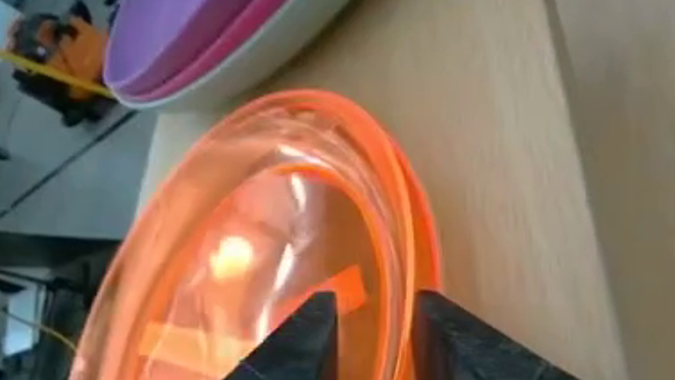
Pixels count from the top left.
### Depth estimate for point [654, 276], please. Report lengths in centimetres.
23.8 cm

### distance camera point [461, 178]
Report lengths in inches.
5.2 in

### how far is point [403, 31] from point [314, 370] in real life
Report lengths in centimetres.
12.3 cm

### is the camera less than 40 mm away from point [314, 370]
no

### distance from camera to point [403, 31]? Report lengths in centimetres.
17.2 cm

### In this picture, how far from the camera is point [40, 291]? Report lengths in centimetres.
265.9 cm

